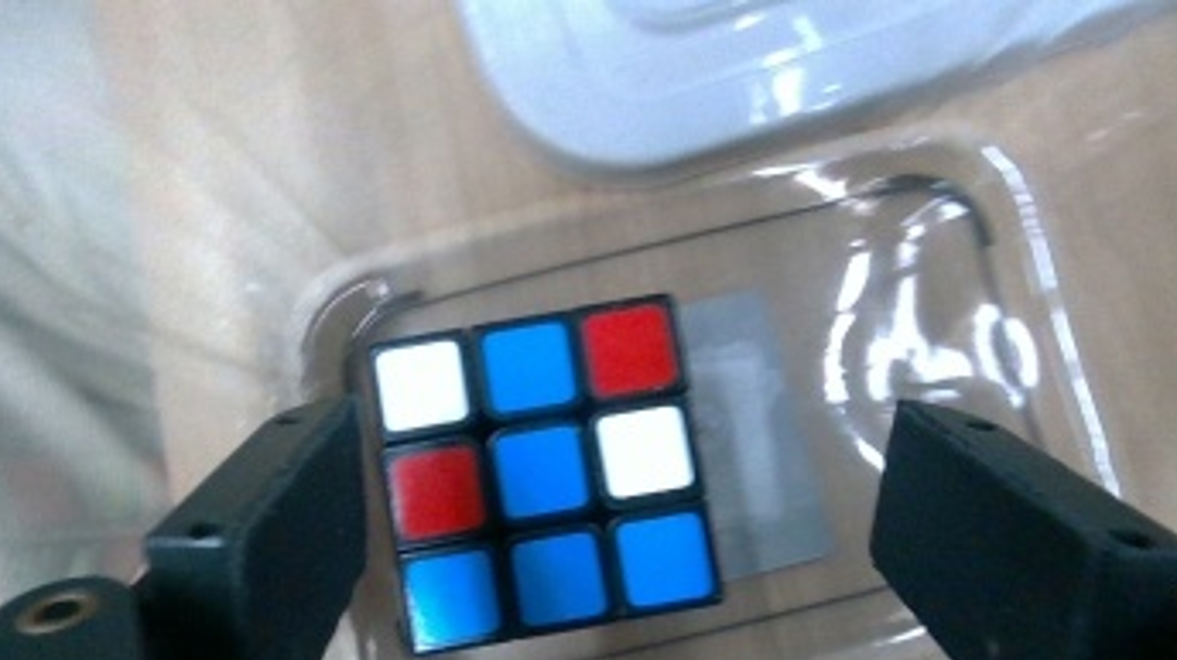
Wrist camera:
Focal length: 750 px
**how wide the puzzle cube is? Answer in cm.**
5.5 centimeters

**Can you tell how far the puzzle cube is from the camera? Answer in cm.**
13.2 centimeters

